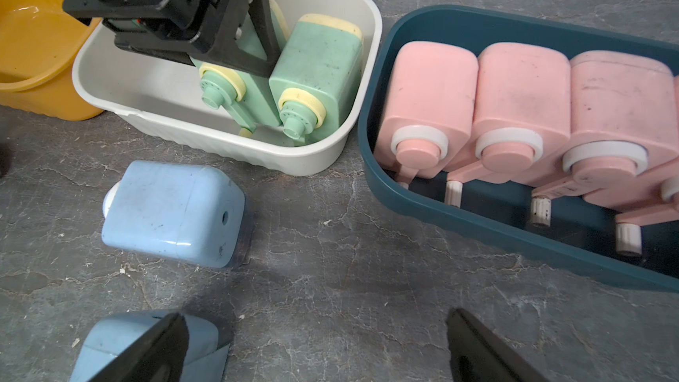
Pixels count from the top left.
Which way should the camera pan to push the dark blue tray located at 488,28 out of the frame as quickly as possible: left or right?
left

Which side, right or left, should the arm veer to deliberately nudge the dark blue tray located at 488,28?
right

